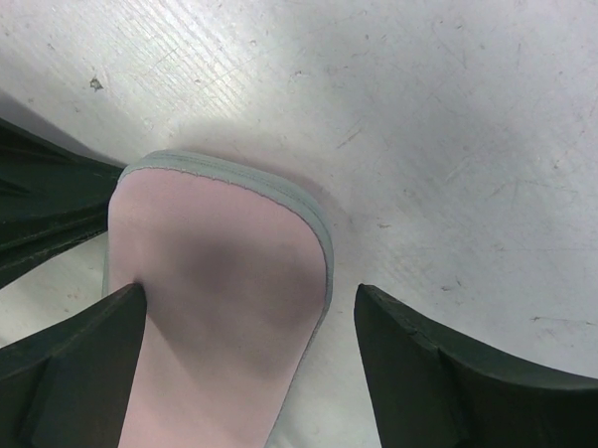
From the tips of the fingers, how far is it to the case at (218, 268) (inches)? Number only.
0.7
